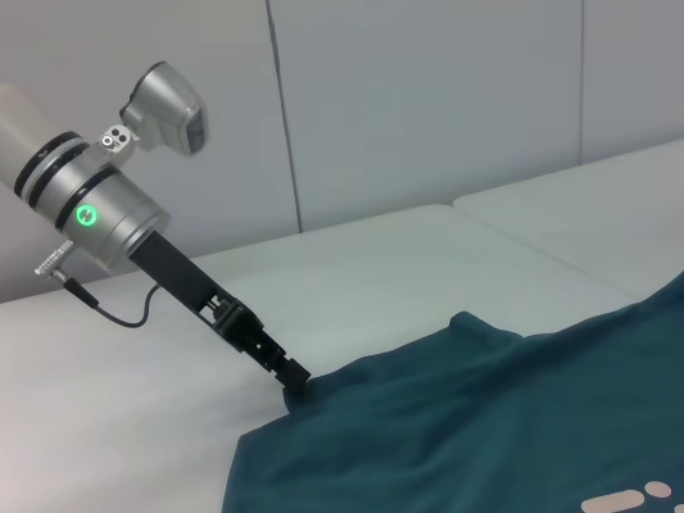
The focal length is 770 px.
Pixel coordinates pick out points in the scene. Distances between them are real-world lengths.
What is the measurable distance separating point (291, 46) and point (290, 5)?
0.04 m

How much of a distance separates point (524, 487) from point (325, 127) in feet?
1.75

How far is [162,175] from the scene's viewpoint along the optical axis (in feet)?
2.71

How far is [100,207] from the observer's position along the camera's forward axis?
1.482ft

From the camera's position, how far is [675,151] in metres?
0.99

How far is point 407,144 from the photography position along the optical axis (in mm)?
912

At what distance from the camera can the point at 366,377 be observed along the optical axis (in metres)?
0.56

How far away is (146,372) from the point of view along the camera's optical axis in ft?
2.02

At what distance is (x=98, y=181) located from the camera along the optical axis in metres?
0.46

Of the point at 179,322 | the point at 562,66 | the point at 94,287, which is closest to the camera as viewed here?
the point at 179,322

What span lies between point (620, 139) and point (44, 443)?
2.621ft

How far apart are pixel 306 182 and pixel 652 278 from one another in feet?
1.29

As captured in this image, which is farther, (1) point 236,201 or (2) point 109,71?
(1) point 236,201

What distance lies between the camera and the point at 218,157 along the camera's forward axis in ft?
2.75

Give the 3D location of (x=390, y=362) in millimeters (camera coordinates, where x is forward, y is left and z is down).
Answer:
(577, -36, 79)

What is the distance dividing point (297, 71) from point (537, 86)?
1.007ft

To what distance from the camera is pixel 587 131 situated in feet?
3.28

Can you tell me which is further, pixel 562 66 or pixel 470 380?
pixel 562 66

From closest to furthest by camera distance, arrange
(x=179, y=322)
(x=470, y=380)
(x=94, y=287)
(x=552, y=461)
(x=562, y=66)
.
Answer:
(x=552, y=461) < (x=470, y=380) < (x=179, y=322) < (x=94, y=287) < (x=562, y=66)

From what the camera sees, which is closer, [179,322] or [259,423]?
[259,423]

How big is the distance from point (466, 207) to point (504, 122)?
133 mm

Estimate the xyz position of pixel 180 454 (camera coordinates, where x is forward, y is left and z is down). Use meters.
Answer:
(0.508, 0.105, 0.129)

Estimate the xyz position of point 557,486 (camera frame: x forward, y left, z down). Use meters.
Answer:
(0.427, -0.120, 0.128)
